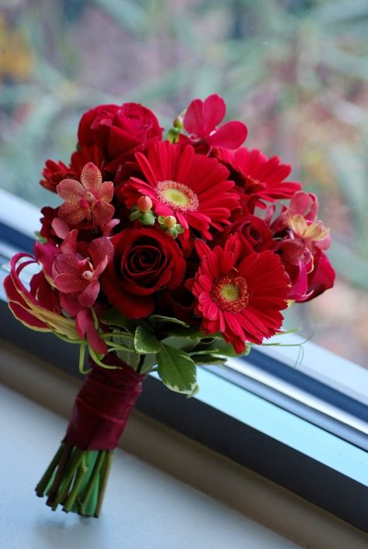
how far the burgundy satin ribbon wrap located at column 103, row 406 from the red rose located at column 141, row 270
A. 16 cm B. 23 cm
A
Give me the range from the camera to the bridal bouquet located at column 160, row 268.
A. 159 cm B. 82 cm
B
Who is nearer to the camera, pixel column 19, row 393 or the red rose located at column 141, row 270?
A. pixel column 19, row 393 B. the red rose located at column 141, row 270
B
